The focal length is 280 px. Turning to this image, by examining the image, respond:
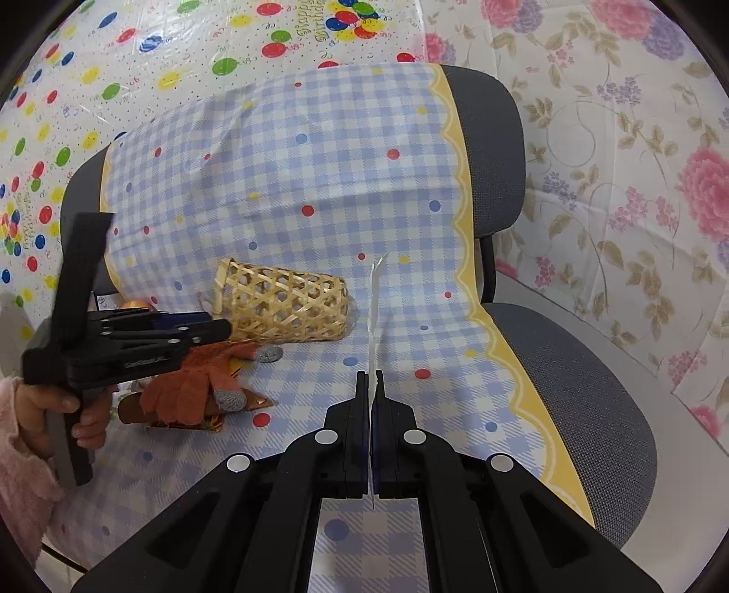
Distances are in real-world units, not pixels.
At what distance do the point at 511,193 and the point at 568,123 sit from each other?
178 millimetres

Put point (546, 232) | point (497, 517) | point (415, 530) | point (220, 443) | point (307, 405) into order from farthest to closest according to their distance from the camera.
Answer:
point (546, 232)
point (307, 405)
point (220, 443)
point (415, 530)
point (497, 517)

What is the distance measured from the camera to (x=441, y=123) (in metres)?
0.295

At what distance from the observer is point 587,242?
1.065 feet

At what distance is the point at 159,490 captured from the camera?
0.133 metres

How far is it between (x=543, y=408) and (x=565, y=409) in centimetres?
2.1

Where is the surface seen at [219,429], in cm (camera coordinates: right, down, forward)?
(-12.0, 9.5, 19.1)

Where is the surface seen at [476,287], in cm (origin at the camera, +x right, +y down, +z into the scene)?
(15.9, -3.5, 38.9)

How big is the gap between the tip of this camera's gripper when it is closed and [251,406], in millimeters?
133

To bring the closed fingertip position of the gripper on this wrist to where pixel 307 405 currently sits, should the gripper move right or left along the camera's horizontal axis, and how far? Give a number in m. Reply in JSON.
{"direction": "left", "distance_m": 0.052}

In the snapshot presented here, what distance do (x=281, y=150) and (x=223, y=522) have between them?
0.366 metres

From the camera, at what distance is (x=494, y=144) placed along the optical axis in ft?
0.979

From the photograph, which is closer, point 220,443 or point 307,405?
point 220,443

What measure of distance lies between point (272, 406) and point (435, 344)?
175 millimetres

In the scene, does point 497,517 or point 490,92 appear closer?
point 497,517

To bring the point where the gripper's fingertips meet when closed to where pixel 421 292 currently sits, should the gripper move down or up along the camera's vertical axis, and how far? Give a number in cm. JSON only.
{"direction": "up", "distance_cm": 6.1}

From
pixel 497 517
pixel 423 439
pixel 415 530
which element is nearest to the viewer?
pixel 497 517

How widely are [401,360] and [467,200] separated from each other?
21.8 centimetres

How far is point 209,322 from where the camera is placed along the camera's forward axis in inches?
7.69

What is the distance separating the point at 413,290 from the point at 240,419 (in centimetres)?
26.3

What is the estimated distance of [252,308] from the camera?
0.249 meters

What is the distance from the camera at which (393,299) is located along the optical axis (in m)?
0.371

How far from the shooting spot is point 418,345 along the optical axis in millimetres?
293

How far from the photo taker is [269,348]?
28.9 cm

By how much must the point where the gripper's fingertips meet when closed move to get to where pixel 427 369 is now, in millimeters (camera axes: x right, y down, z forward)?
(56, 19, 131)

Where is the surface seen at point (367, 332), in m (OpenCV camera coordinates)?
(-0.001, 0.025, 0.322)

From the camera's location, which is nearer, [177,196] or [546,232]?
[177,196]
